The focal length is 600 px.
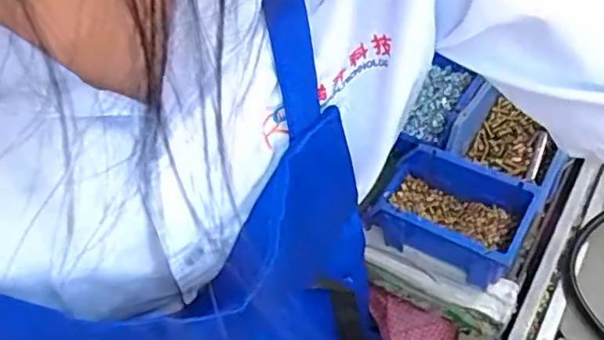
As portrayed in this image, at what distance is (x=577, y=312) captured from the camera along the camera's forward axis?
628mm

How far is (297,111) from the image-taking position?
0.28 m

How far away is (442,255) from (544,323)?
0.411 feet

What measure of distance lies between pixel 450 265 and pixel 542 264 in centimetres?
11.4

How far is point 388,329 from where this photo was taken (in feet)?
2.53

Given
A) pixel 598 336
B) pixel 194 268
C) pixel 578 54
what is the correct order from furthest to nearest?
pixel 598 336
pixel 194 268
pixel 578 54

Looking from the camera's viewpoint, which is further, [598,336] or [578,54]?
[598,336]

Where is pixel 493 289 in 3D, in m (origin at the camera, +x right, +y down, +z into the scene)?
(0.199, 0.124, 0.621)

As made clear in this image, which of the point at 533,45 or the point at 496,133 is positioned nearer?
the point at 533,45

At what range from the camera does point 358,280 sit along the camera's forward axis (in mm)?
593

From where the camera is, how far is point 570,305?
634mm

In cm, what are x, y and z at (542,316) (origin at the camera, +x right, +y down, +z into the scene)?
(25.5, 15.6, 63.2)

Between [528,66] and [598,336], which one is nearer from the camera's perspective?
[528,66]

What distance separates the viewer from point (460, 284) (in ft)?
2.06

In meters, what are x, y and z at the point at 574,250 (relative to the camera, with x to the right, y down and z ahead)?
(0.310, 0.091, 0.679)

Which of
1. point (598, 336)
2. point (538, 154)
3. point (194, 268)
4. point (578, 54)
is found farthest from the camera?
point (538, 154)

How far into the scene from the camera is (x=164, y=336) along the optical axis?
385 millimetres

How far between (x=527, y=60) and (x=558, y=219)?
19.68 inches

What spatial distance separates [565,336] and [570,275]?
2.71 inches

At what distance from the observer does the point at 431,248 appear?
645 mm

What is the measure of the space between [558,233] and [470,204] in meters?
0.12

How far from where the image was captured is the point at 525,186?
0.62 metres

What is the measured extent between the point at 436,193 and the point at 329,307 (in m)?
0.21
